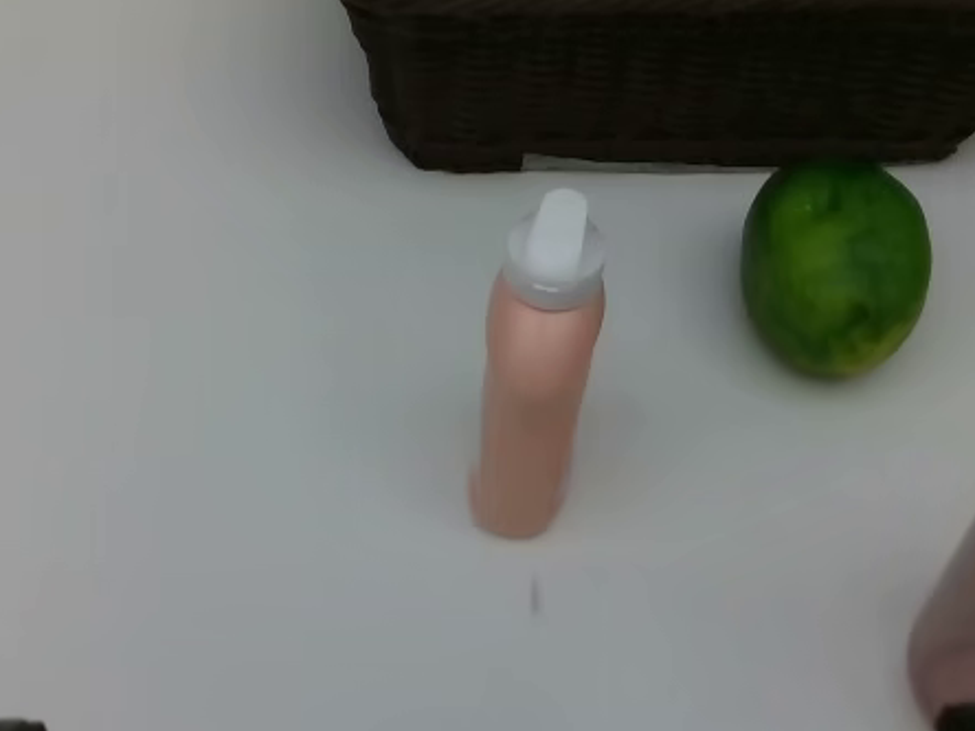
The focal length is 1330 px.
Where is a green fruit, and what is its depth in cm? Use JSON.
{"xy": [839, 257], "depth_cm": 44.2}
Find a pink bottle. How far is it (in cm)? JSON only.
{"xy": [545, 299], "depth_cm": 35.2}
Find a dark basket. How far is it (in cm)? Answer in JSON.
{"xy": [600, 27], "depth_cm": 46.9}
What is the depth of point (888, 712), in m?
0.406
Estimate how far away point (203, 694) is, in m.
0.395
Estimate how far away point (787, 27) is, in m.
0.472
